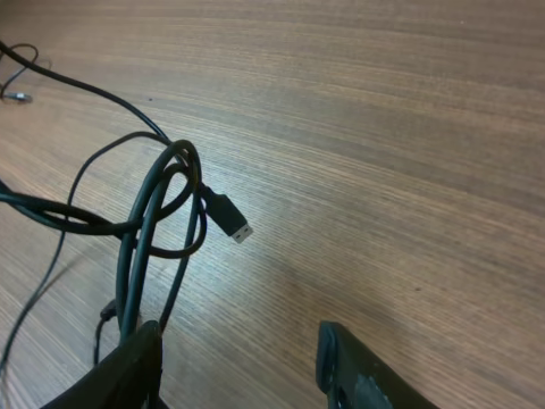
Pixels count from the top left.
Input: How far does the camera sit from the surface at 93,109, in cm?
Output: ~41.5 cm.
Input: In terms of distance from the camera, by what margin does the surface at 407,136 exceed the surface at 124,362, in cm?
Output: ~21.0 cm.
Input: the surface at 294,39 vs the surface at 367,113, which is further away
Output: The surface at 294,39.
Input: Tell me the distance from the camera to the surface at 172,369. (in cm)
Output: ~24.5 cm.
